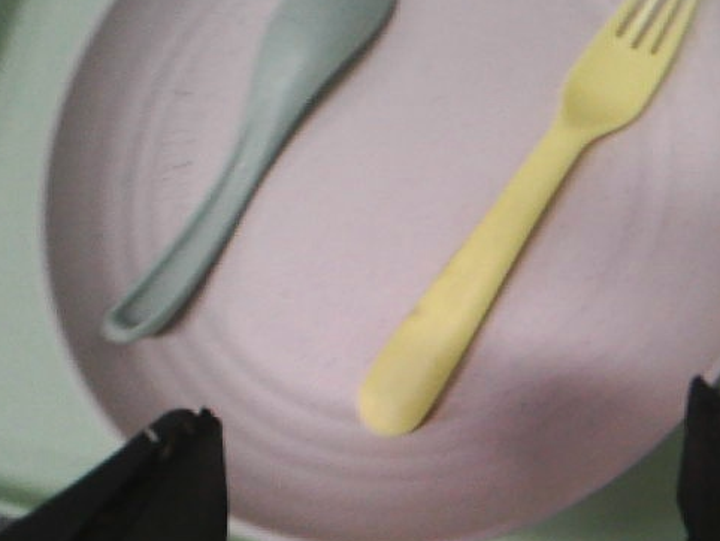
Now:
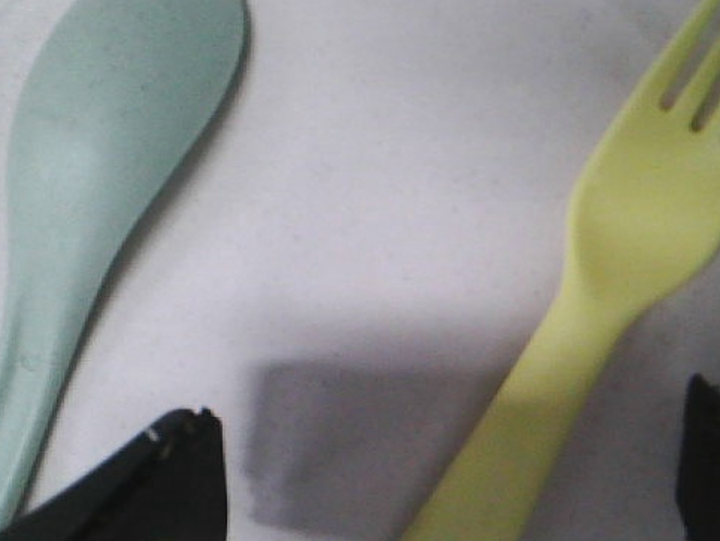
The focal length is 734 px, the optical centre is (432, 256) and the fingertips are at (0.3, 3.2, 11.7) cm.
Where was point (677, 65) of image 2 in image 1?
[625, 13]
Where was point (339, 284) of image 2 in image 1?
[428, 128]
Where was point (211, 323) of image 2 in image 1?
[351, 150]
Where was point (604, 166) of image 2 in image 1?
[581, 59]
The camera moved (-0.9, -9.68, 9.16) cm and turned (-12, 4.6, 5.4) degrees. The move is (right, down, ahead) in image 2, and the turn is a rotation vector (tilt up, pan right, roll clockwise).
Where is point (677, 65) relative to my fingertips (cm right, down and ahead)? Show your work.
In image 1: (625, 13)
Lens distortion: small
With the camera's turn undone = (625, 13) rotated by (12, -4.6, -5.4) degrees = (546, -183)
Parallax in y = -183 − 65 = -248 px
Pixels from centre = -183 − 256 = -439 px
Depth = (focal length × move down − pixels from centre × move ahead) ÷ parallax = (734 × (-9.68) − (-439) × 9.16) ÷ (-248) = (-7105.12 − (-4021.24)) ÷ (-248) = -3083.88 ÷ (-248) = 12.4 cm
Right of the camera = (x − centre x) × depth ÷ focal length = (677 − 432) × 12.4 ÷ 734 = 4.1 cm
Down from the camera = (y − centre y) × depth ÷ focal length = (65 − 256) × 12.4 ÷ 734 = -3.2 cm
Offset = (right, down, depth) − fingertips = (4.1, -3.2, 12.4) − (0.3, 3.2, 11.7) = (3.8, -6.4, 0.7) cm
Between the fingers? no
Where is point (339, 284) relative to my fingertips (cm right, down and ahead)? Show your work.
In image 1: (428, 128)
Lens distortion: small
With the camera's turn undone = (428, 128) rotated by (12, -4.6, -5.4) degrees = (346, -36)
Parallax in y = -36 − 284 = -320 px
Pixels from centre = -36 − 256 = -292 px
Depth = (focal length × move down − pixels from centre × move ahead) ÷ parallax = (734 × (-9.68) − (-292) × 9.16) ÷ (-320) = (-7105.12 − (-2674.72)) ÷ (-320) = -4430.4 ÷ (-320) = 13.8 cm
Right of the camera = (x − centre x) × depth ÷ focal length = (339 − 432) × 13.8 ÷ 734 = -1.7 cm
Down from the camera = (y − centre y) × depth ÷ focal length = (284 − 256) × 13.8 ÷ 734 = 0.5 cm
Offset = (right, down, depth) − fingertips = (-1.7, 0.5, 13.8) − (0.3, 3.2, 11.7) = (-2.0, -2.7, 2.1) cm
Between the fingers? no
